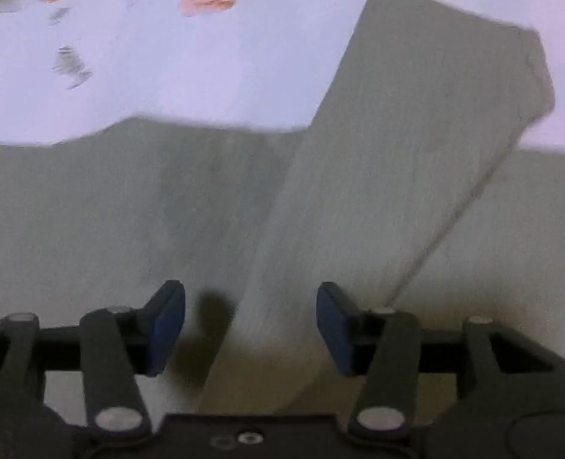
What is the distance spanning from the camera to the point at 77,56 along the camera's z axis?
0.312 metres

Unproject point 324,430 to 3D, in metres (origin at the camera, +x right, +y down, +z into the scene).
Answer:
(0.006, 0.029, 0.060)

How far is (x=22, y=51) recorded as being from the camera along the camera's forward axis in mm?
326

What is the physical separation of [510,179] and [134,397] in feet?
0.634

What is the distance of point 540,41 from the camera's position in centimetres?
29.0

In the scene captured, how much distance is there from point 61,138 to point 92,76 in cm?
6.2

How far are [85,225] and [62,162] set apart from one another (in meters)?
0.048

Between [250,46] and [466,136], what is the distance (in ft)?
0.560

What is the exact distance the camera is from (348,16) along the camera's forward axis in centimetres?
31.0

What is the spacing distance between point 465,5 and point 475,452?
0.360m

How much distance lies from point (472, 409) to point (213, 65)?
0.283m

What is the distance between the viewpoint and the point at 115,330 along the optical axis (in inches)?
3.50

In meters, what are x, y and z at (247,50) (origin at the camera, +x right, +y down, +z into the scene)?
(-0.024, -0.128, 0.299)

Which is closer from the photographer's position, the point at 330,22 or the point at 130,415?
the point at 130,415

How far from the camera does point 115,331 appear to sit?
8.8 centimetres

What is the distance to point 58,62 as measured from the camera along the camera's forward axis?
310mm

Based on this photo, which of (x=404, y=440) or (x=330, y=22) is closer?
(x=404, y=440)

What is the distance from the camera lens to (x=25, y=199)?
219mm

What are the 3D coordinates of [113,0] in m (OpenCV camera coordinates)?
(-0.155, -0.209, 0.350)

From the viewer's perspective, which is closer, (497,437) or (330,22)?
(497,437)

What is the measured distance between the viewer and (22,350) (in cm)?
7.5
